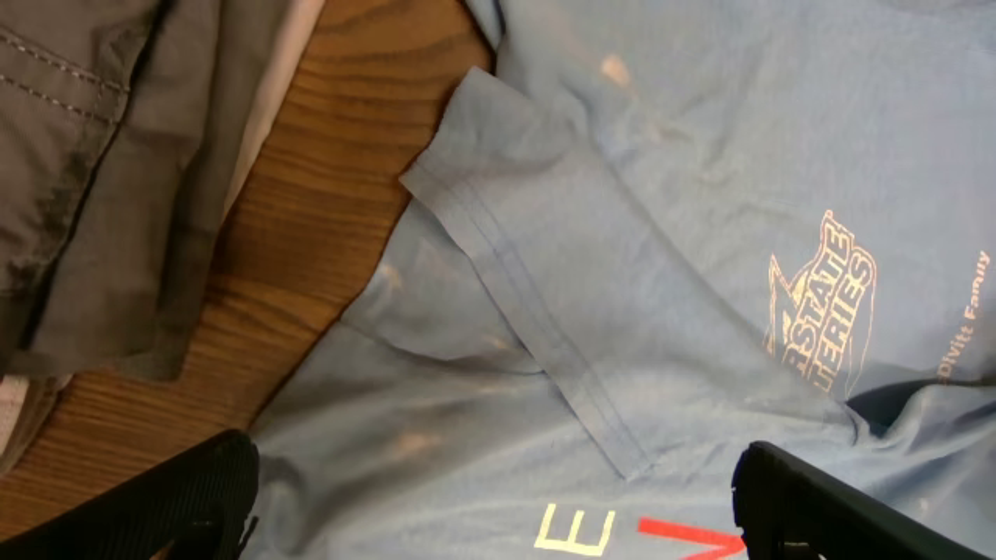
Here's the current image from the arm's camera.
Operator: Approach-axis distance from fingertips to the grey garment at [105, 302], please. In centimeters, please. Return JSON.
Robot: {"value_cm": 4.3}
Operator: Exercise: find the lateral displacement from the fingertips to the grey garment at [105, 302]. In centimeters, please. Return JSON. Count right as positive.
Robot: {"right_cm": -10.1}
